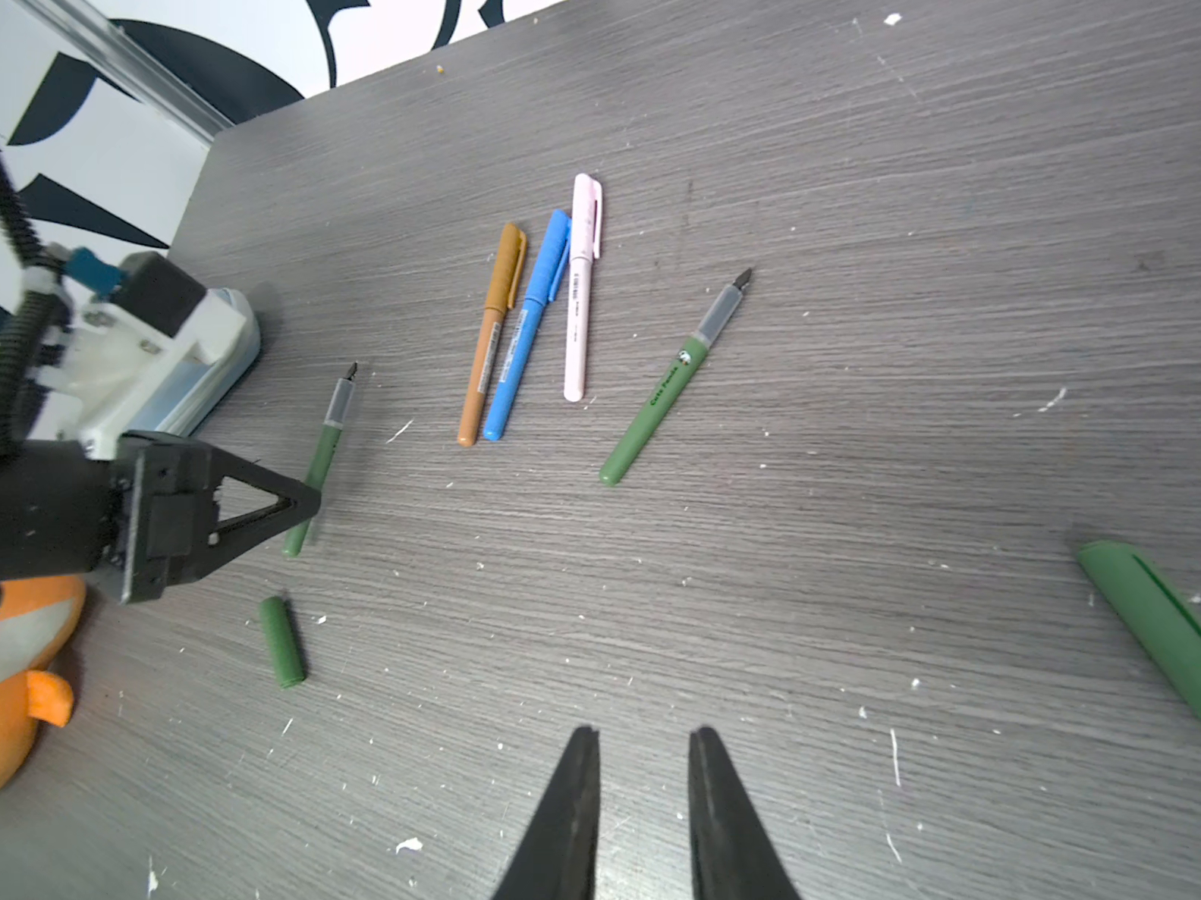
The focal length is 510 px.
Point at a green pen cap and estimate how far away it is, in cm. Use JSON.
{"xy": [1187, 652], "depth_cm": 15.1}
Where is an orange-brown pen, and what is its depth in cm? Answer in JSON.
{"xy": [514, 241], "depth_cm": 32.9}
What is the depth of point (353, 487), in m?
0.340
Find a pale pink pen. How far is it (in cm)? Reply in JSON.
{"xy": [585, 187], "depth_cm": 31.3}
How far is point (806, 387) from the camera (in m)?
0.232
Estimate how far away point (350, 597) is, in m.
0.314
